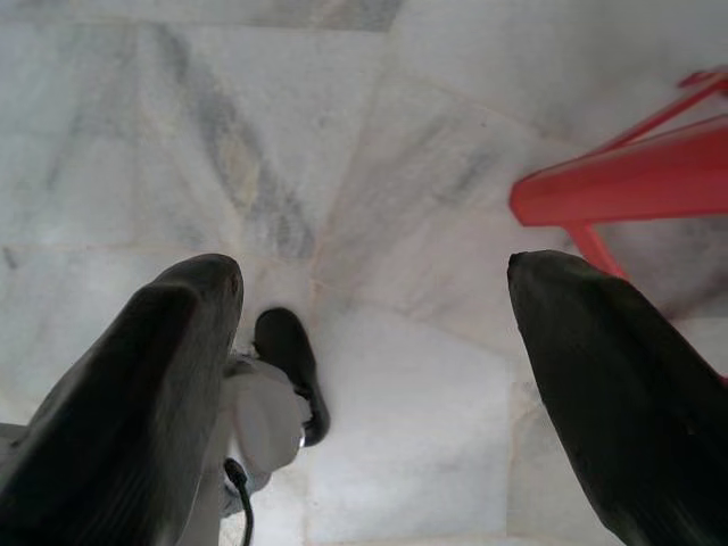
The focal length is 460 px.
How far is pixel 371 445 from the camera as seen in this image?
651mm

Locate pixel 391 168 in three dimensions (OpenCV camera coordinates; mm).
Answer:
(41, -140, 641)

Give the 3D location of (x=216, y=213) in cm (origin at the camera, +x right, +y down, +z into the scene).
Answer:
(-20.5, -7.8, 64.4)

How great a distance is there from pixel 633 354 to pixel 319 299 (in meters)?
0.592

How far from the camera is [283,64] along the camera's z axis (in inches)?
25.14

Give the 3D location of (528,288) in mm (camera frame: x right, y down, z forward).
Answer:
(34, 4, 94)

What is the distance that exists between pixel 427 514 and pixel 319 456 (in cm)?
17.7

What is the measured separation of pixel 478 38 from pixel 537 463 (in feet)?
2.000

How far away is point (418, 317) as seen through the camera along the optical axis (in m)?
0.645

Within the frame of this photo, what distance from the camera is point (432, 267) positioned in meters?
0.643

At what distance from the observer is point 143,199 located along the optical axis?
64.6 centimetres

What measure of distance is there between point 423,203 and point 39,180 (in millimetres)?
545

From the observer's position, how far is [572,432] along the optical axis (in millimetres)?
76

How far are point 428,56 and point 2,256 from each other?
66.7 centimetres

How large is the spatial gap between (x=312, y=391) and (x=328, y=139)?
352 millimetres

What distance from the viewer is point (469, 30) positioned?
0.637 meters

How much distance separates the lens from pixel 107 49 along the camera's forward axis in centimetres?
64.0

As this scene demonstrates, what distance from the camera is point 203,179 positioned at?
644 millimetres
